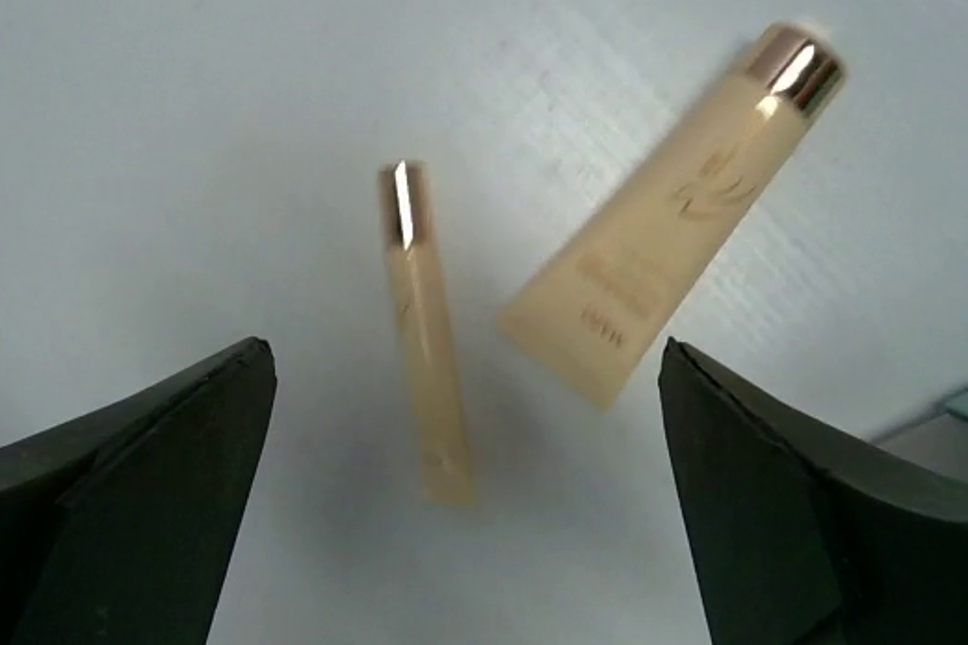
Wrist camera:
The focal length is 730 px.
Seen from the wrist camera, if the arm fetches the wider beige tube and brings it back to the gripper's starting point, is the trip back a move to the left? yes
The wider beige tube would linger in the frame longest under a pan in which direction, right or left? right
